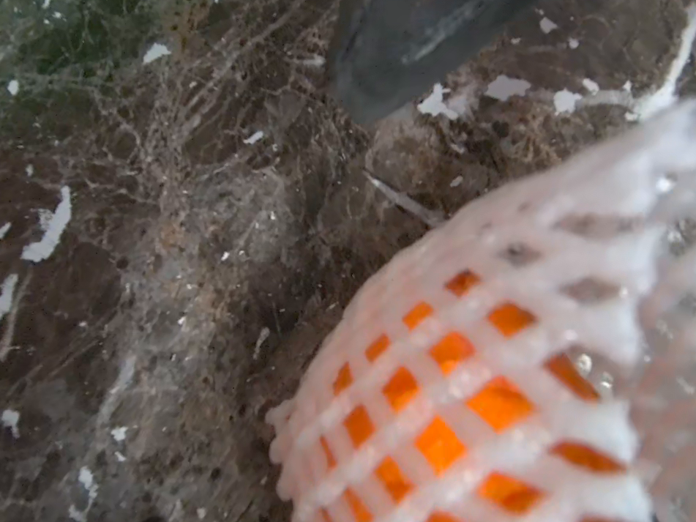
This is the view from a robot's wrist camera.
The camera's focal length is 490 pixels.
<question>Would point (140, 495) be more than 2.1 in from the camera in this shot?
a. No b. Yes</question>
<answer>b.</answer>
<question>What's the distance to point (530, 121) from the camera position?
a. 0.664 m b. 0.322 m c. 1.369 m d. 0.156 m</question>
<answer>d.</answer>
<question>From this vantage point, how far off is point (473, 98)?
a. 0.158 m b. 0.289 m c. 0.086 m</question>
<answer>a.</answer>
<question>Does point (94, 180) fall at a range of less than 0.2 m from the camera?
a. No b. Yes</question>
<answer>b.</answer>
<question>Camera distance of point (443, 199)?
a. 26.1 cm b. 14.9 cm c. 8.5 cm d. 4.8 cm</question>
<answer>b.</answer>
